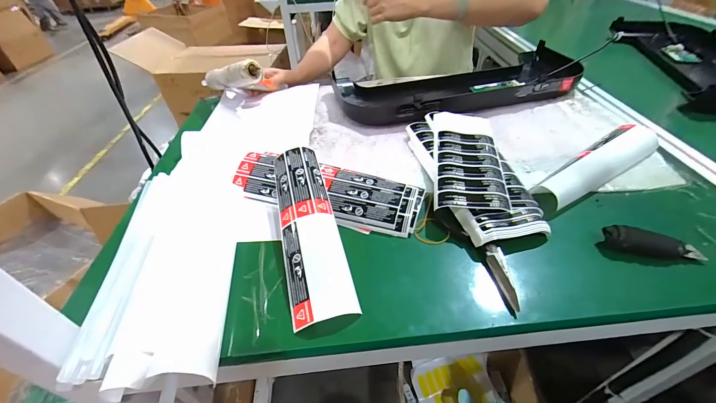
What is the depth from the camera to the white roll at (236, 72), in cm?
63.0
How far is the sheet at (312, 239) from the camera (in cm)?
37.2
